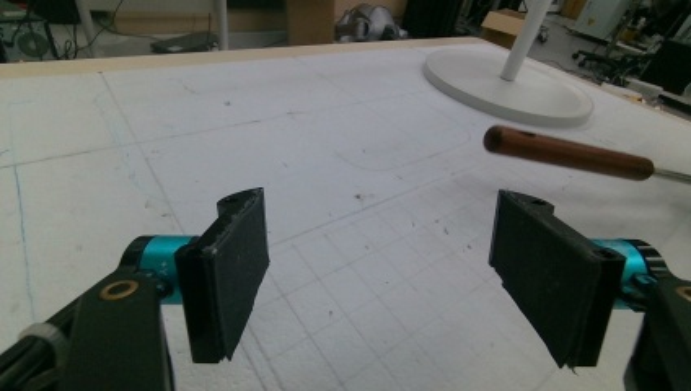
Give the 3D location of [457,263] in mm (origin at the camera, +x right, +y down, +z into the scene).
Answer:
(63, 39, 201)

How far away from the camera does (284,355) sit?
14.6 centimetres

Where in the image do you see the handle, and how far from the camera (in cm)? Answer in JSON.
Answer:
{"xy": [566, 152], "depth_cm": 20.8}

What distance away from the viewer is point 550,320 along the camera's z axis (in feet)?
0.26

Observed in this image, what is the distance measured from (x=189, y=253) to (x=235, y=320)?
0.79 inches

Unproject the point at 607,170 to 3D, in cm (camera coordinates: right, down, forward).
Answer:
(16.5, -1.6, 22.1)

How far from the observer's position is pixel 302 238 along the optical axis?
0.20 meters

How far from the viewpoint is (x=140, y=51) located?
80.58 inches

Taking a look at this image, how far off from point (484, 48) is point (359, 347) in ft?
1.97

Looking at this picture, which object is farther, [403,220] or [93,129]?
[93,129]

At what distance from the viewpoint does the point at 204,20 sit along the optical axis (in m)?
2.17

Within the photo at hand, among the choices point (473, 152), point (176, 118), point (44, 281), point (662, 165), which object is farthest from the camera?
point (662, 165)

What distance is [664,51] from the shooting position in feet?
8.71

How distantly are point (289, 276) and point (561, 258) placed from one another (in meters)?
0.13

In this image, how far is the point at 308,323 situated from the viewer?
0.16 meters

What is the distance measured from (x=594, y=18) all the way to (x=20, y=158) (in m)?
4.97

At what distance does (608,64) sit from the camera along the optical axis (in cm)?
309.2

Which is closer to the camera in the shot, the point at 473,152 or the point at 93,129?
the point at 93,129
